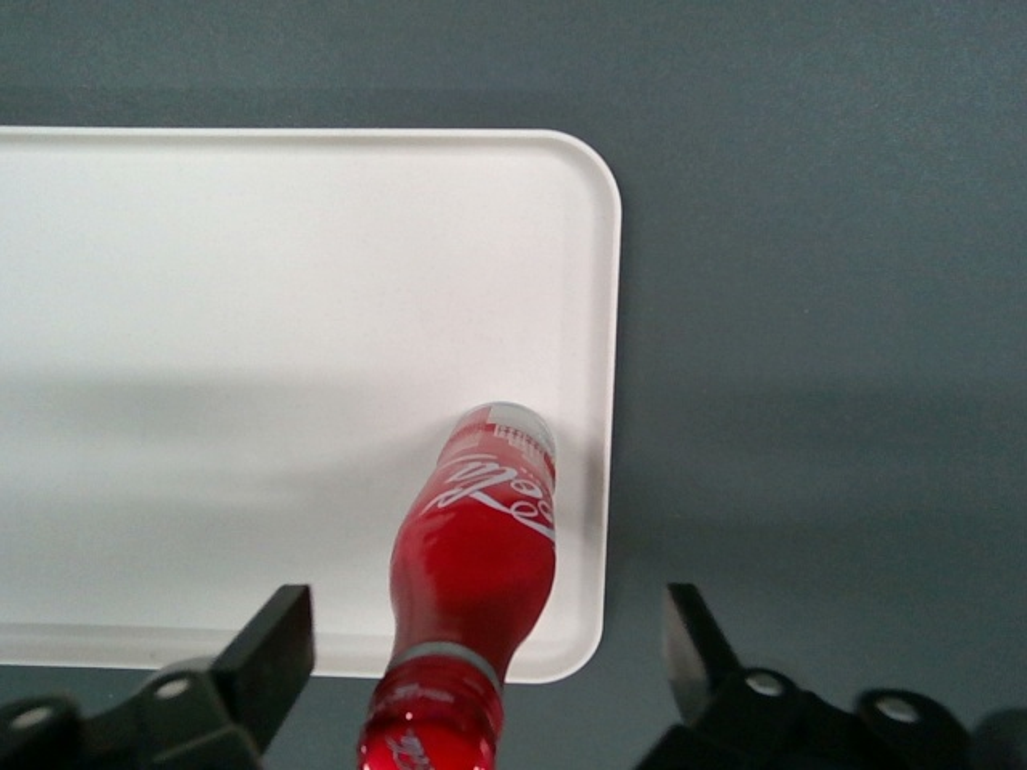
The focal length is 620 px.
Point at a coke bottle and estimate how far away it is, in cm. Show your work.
Position in the image: (477, 546)
Opposite edges: (390, 578), (544, 605)
Span in the image = sqrt((544 - 390)^2 + (605 - 578)^2) = 156 px
Actual span: about 4.3 cm
Distance = focal length * actual span / span in the image = 620 * 4.3 / 156 = 17.1 cm
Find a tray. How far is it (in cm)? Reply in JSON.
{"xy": [243, 321], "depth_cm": 28.8}
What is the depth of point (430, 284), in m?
0.283
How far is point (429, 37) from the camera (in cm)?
26.3
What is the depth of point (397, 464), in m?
0.301
